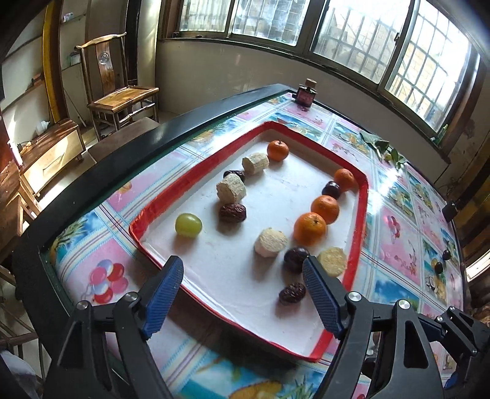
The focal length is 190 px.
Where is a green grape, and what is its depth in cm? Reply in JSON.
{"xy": [187, 223], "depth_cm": 17.3}
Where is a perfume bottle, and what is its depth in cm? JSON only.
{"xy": [305, 96], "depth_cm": 49.3}
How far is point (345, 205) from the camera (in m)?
0.260
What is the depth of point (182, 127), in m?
0.299
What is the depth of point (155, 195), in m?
0.211
